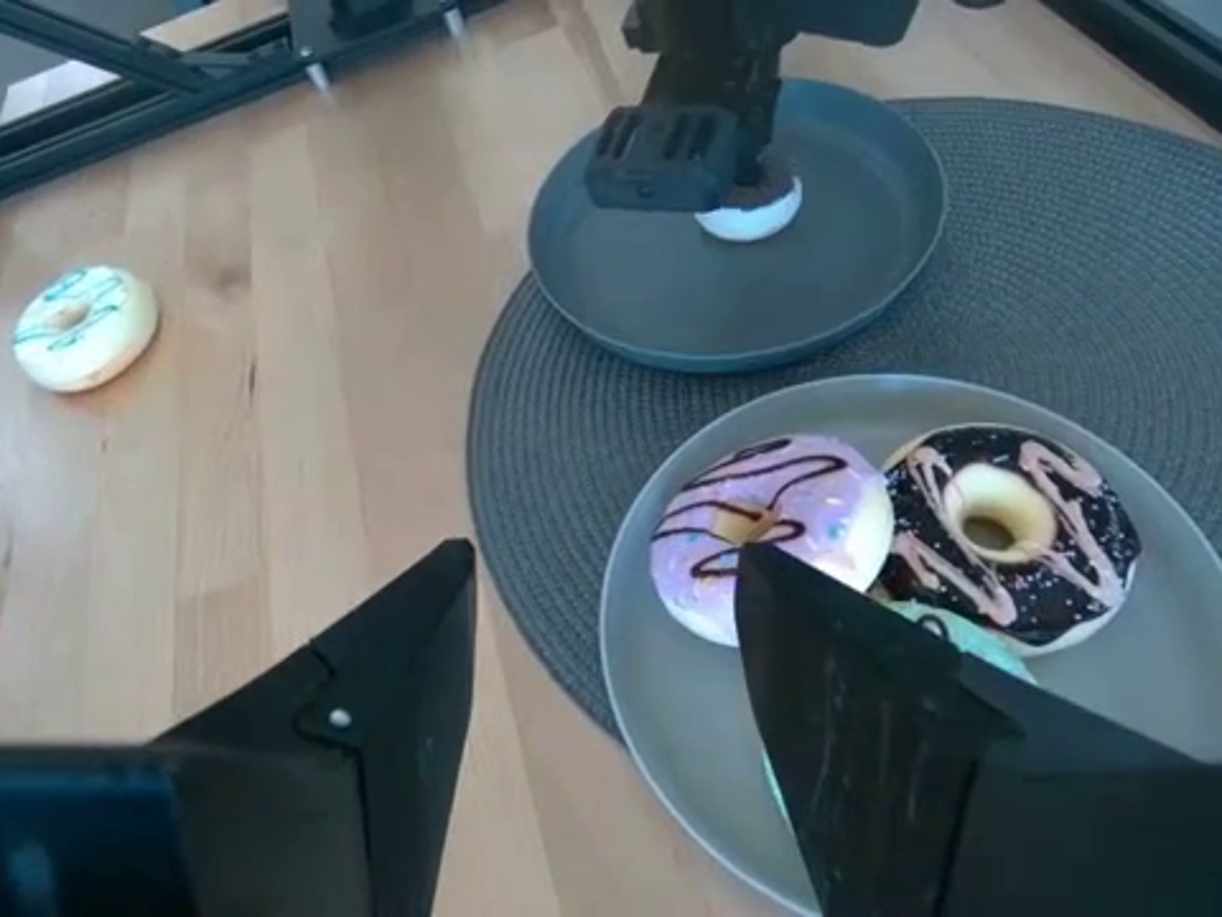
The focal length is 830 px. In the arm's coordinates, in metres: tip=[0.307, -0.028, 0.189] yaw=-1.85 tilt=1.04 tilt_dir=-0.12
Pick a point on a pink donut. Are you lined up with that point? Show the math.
Pink donut: pixel (795, 495)
Where the gripper would land, going straight down: (727, 878)
Gap right in the image ≈ 0.039 m
Gap up in the image ≈ 0.107 m
Image right, in the arm's axes = (cos(yaw), sin(yaw)) = (cos(-1.85), sin(-1.85)) = (-0.276, -0.961)
Image up, in the arm's axes = (-sin(yaw), cos(yaw)) = (0.961, -0.276)
Move = gap right × image right + gap up × image up = 0.039 × (-0.276, -0.961) + 0.107 × (0.961, -0.276) = (0.092, -0.067) m
Goal = tip + move = (0.307, -0.028) + (0.092, -0.067) = (0.399, -0.095) m
Length of the move = √(0.092² + (-0.067)²) = 0.114 m
Lined up (within 0.02 m)? 0.114 ≥ 0.02, so no
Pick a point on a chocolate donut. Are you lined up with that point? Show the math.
Chocolate donut: pixel (986, 482)
Where the gripper would land, going straight down: (727, 878)
Gap right in the image ≈ 0.103 m
Gap up in the image ≈ 0.115 m
Image right, in the arm's axes = (cos(yaw), sin(yaw)) = (cos(-1.85), sin(-1.85)) = (-0.276, -0.961)
Image up, in the arm's axes = (-sin(yaw), cos(yaw)) = (0.961, -0.276)
Move = gap right × image right + gap up × image up = 0.103 × (-0.276, -0.961) + 0.115 × (0.961, -0.276) = (0.082, -0.131) m
Goal = tip + move = (0.307, -0.028) + (0.082, -0.131) = (0.389, -0.159) m
Length of the move = √(0.082² + (-0.131)²) = 0.155 m
Lined up (within 0.02 m)? 0.155 ≥ 0.02, so no
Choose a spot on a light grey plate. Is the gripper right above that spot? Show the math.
Light grey plate: pixel (1162, 673)
Where the gripper would land, going straight down: (727, 878)
Gap right in the image ≈ 0.139 m
Gap up in the image ≈ 0.052 m
Image right, in the arm's axes = (cos(yaw), sin(yaw)) = (cos(-1.85), sin(-1.85)) = (-0.276, -0.961)
Image up, in the arm's axes = (-sin(yaw), cos(yaw)) = (0.961, -0.276)
Move = gap right × image right + gap up × image up = 0.139 × (-0.276, -0.961) + 0.052 × (0.961, -0.276) = (0.012, -0.148) m
Goal = tip + move = (0.307, -0.028) + (0.012, -0.148) = (0.319, -0.176) m
Length of the move = √(0.012² + (-0.148)²) = 0.148 m
Lined up (within 0.02 m)? 0.148 ≥ 0.02, so no
